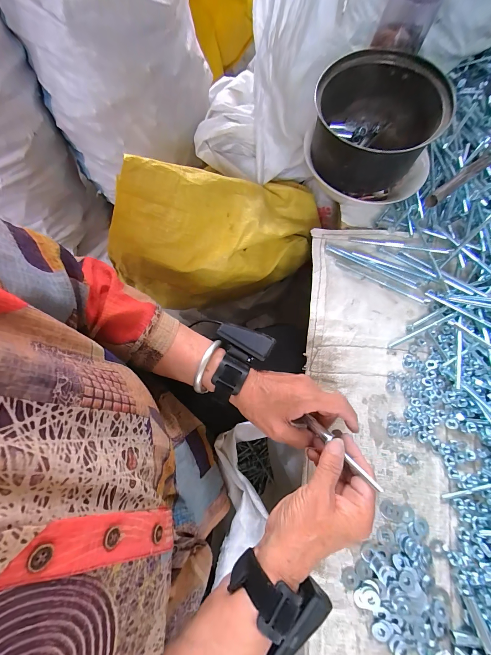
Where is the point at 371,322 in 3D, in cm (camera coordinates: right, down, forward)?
(18.1, -0.7, 38.8)

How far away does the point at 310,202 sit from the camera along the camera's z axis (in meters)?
0.51

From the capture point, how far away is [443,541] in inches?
12.60

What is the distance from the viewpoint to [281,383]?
1.016ft

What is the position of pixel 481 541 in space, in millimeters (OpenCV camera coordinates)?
(275, 250, 316)

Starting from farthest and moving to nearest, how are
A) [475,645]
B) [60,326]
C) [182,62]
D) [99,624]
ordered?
[182,62]
[475,645]
[60,326]
[99,624]

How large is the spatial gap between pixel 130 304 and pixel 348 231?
1.179ft

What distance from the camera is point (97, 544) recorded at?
17.4 centimetres

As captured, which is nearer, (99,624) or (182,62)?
(99,624)

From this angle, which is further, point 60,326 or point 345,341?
point 345,341

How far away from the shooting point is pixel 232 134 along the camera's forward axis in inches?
18.42

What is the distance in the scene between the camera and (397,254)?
1.399 feet

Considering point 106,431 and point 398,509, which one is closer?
point 106,431

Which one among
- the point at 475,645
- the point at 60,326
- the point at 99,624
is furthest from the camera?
the point at 475,645

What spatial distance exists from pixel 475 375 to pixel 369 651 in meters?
0.34

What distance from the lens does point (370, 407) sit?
365 millimetres

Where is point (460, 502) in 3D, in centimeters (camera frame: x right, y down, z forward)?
(26.3, 21.4, 33.2)

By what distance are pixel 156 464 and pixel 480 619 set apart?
384 mm

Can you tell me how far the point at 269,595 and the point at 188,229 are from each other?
42.0 cm

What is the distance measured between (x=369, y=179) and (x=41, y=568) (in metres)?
0.51

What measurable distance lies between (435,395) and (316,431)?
0.19 m

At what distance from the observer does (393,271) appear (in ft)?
1.38

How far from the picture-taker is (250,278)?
46.8 cm
